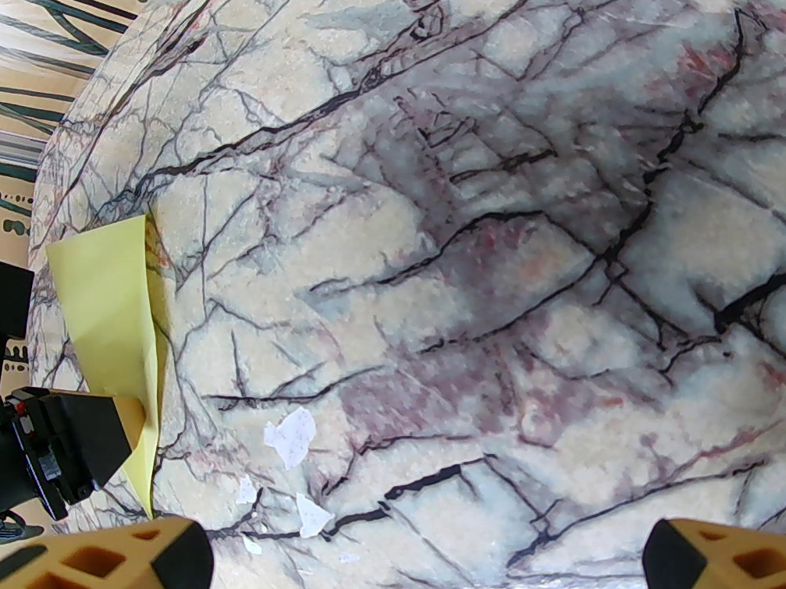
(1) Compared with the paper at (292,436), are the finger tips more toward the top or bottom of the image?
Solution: bottom
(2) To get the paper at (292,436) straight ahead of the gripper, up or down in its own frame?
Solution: down
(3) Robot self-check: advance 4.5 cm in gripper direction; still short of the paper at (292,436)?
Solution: yes
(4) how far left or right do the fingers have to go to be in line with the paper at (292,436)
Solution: 6.3 cm to the left
